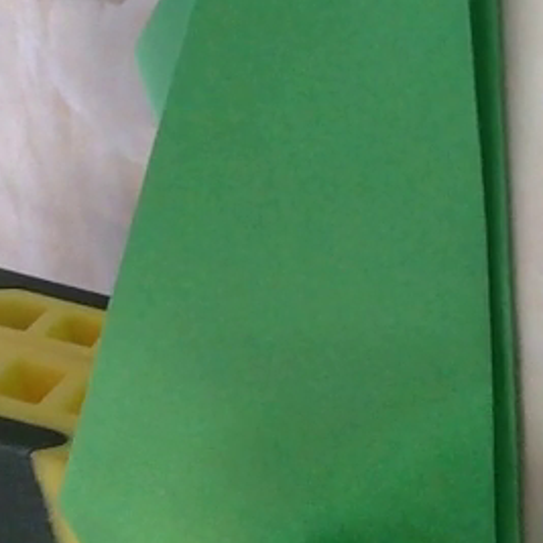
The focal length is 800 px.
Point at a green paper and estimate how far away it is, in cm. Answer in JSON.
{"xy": [289, 401], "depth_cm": 8.7}
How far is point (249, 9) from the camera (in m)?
0.080
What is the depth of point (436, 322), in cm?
8.0
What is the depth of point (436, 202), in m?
0.078
